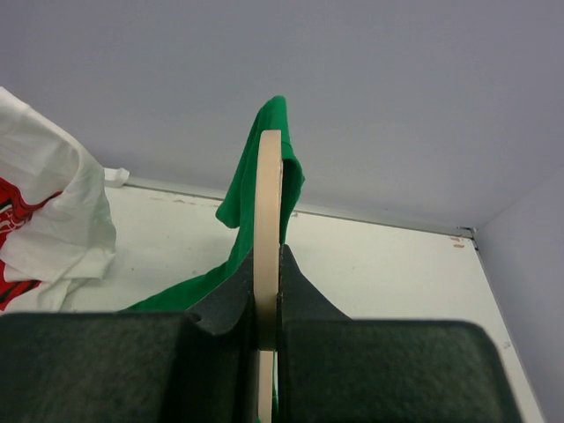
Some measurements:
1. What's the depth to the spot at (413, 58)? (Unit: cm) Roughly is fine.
50 cm
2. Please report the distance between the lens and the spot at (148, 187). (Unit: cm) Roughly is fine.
66 cm
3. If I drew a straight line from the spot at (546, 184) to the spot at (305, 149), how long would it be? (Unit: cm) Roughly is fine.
53 cm
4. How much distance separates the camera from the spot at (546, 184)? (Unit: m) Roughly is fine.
0.73 m
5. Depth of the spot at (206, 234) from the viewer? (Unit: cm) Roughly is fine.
64 cm
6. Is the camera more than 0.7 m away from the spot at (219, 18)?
no
